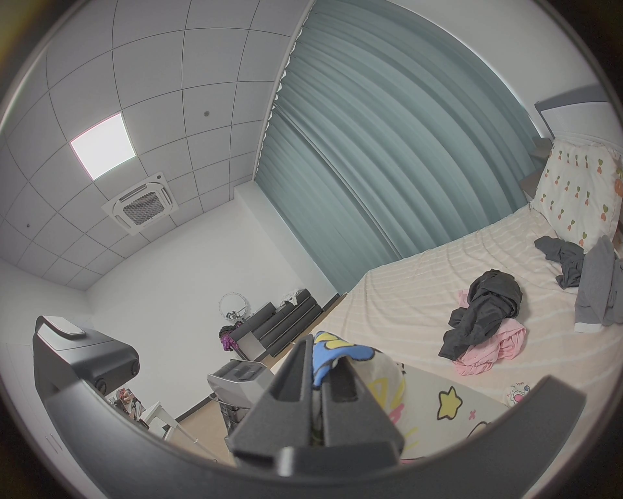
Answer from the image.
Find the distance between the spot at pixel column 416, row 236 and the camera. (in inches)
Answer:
59.4 in
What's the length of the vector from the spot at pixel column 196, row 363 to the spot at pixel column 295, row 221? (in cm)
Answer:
304.3 cm
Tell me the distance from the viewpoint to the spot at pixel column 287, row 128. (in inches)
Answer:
75.5 in
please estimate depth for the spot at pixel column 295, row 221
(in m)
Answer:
2.961 m
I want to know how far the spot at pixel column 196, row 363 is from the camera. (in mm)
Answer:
2166 mm
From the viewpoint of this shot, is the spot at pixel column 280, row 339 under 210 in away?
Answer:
yes
